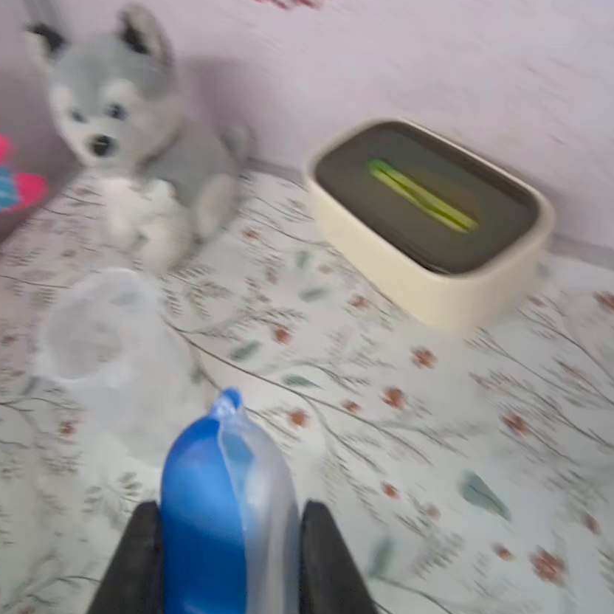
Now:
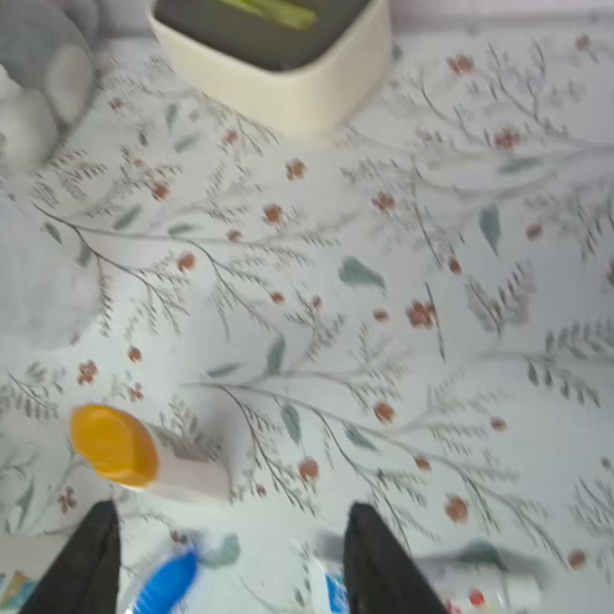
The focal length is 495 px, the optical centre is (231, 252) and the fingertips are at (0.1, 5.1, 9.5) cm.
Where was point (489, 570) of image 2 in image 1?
out of view
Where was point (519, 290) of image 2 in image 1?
out of view
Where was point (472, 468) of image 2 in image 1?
out of view
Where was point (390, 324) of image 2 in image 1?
[512, 565]
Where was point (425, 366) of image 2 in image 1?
out of view
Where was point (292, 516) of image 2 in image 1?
out of view
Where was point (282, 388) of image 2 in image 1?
[384, 597]
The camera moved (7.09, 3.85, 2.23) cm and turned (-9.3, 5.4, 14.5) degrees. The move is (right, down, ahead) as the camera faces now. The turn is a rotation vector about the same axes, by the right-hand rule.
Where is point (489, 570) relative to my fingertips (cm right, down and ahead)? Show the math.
Match in image 1: out of view, so can't triangulate
Depth by eye ≈ 23.9 cm
Right of the camera ≈ 12.5 cm
Down from the camera ≈ 14.4 cm
Offset = (right, down, depth) - fingertips = (12.5, 14.4, 23.9) - (0.1, 5.1, 9.5) = (12.4, 9.3, 14.4) cm
Between the fingers? no
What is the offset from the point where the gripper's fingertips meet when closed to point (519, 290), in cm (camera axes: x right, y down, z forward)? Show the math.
Match in image 1: out of view, so can't triangulate
Depth by eye ≈ 29.5 cm
Right of the camera ≈ 17.1 cm
Down from the camera ≈ 2.1 cm
Offset = (right, down, depth) - fingertips = (17.1, 2.1, 29.5) - (0.1, 5.1, 9.5) = (17.0, -3.0, 20.0) cm
Between the fingers? no
